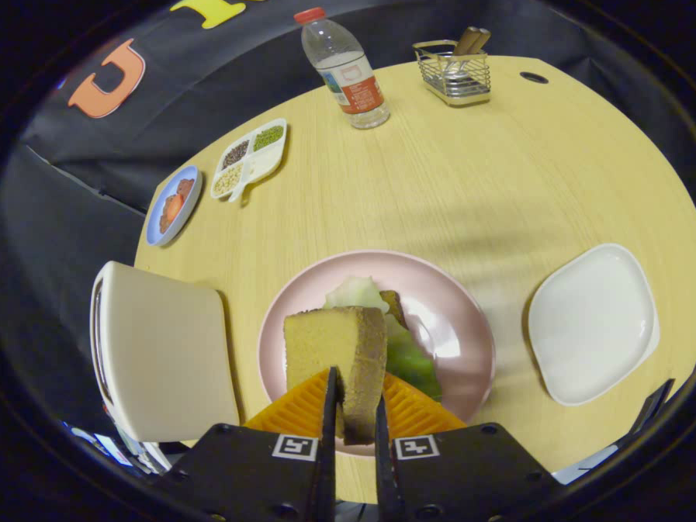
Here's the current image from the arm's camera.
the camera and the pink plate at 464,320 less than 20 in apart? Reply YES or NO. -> YES
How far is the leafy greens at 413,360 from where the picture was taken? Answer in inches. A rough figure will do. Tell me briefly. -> I'd estimate 7 in.
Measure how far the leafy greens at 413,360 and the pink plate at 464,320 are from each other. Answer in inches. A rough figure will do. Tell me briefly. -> Close to 2 in.
